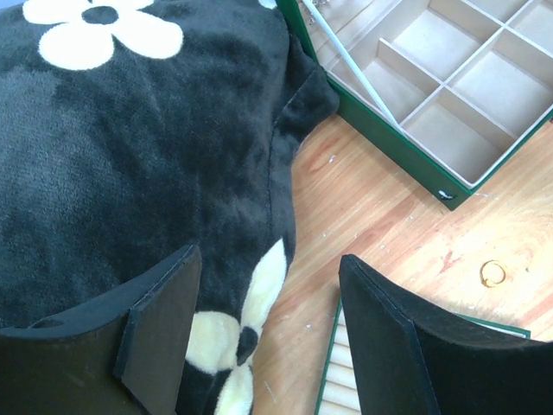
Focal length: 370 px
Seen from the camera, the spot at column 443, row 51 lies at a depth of 38.7 centimeters.
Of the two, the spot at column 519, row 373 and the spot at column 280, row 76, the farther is the spot at column 280, row 76.
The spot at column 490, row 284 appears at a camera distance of 33.3 centimeters.
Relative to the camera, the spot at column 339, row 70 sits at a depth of 35.3 centimeters.
